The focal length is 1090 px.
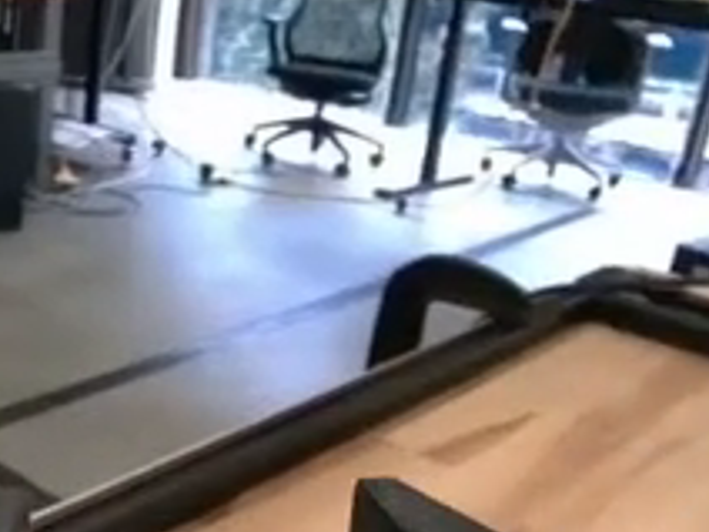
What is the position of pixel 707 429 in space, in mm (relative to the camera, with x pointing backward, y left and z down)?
(-667, -190, 94)

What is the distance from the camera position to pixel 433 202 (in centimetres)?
479.9

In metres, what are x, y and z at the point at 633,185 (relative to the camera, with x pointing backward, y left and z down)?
(-5.320, -1.188, -0.345)

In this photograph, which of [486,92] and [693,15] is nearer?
[693,15]

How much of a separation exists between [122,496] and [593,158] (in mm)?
5036

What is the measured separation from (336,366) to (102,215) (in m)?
1.388

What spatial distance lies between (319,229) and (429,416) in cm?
357.6

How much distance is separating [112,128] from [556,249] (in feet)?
6.284

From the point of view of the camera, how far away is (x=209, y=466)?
479 mm

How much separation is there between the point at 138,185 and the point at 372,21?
1.464m

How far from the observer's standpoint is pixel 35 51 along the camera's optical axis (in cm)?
372.8

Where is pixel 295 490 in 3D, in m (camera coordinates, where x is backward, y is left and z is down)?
(-0.505, 0.029, 0.104)

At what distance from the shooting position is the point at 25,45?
153.01 inches

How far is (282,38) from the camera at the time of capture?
536.1 cm

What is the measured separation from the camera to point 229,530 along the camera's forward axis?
45.7 cm

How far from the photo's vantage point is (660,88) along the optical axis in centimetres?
517.0

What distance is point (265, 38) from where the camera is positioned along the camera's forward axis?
5.719 m

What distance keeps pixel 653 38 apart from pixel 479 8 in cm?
73.3

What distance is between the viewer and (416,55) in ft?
17.709
